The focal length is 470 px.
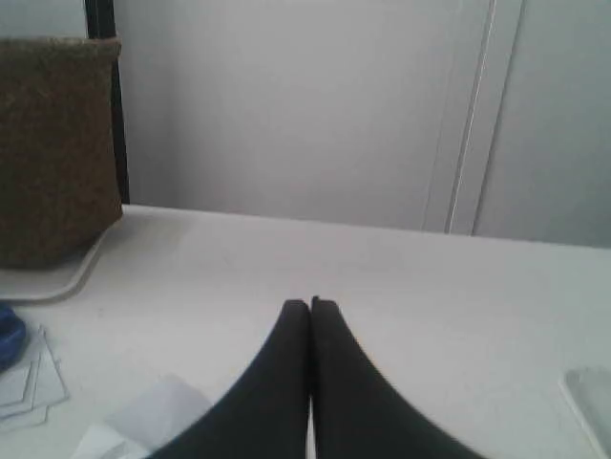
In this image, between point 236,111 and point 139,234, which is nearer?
point 139,234

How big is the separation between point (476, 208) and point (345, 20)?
0.51 metres

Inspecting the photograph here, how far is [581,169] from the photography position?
1032mm

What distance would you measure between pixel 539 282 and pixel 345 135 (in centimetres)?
55.9

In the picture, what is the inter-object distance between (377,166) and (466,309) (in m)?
0.58

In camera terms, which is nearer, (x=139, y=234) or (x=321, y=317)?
(x=321, y=317)

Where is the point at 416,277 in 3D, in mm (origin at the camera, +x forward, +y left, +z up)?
(607, -146, -89)

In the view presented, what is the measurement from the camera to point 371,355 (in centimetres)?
45.7

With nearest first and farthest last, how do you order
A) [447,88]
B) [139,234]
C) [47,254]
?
[47,254]
[139,234]
[447,88]

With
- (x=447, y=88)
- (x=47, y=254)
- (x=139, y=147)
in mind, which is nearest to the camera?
(x=47, y=254)

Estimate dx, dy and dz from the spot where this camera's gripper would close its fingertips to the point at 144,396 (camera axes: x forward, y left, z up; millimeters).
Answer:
(251, 126, -115)

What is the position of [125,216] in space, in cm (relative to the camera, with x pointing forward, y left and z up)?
(72.9, 27.5, -1.3)

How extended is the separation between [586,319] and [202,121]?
842mm

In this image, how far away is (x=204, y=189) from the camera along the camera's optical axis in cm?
115.2

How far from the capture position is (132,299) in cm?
52.0

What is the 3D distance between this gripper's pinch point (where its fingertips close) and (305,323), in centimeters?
2.0

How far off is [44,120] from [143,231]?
24.4 centimetres

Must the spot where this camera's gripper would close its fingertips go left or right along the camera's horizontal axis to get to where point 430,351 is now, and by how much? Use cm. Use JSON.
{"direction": "right", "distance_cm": 12.4}

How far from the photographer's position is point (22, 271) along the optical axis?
55.1 cm

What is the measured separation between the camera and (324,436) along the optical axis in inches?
2.68

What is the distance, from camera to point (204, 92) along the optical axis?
105.6 centimetres

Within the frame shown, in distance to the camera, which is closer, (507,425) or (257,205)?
(507,425)

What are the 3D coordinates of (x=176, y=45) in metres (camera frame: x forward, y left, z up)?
(1.023, 0.276, 0.352)

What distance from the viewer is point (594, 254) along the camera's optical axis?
700mm

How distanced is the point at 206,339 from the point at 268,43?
28.32 inches

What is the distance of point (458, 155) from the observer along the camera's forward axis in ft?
3.45

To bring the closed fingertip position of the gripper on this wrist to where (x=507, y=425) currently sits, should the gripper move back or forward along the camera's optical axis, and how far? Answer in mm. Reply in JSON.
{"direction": "forward", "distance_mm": 267}
